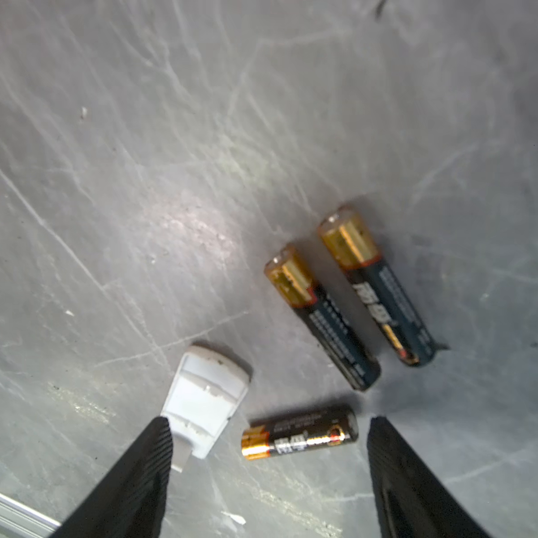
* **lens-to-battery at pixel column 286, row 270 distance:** 3.0 inches.
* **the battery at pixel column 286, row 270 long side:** 1.7 inches.
